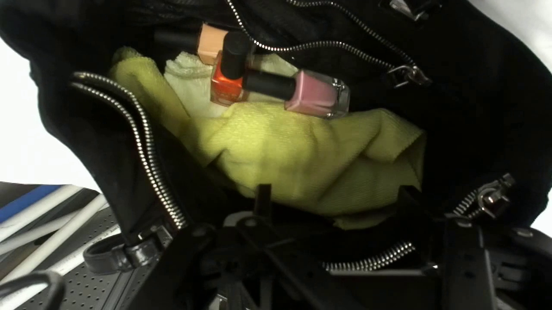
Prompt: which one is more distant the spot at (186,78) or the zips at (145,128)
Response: Of the spot at (186,78) and the zips at (145,128), the more distant from the viewpoint is the spot at (186,78).

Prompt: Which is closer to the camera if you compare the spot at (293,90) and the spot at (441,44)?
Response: Of the spot at (293,90) and the spot at (441,44), the lower depth value goes to the spot at (441,44).

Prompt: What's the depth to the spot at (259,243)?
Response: The depth of the spot at (259,243) is 10.5 cm.

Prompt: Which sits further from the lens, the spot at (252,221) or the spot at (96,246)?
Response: Of the two, the spot at (96,246) and the spot at (252,221), the farther is the spot at (96,246).

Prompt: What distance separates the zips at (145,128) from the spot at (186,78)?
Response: The zips at (145,128) and the spot at (186,78) are 10.4 cm apart.

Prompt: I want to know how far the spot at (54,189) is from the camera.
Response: The depth of the spot at (54,189) is 81.8 cm.

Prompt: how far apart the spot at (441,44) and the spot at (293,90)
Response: Measured in 3D, the distance from the spot at (441,44) to the spot at (293,90) is 10.2 cm.

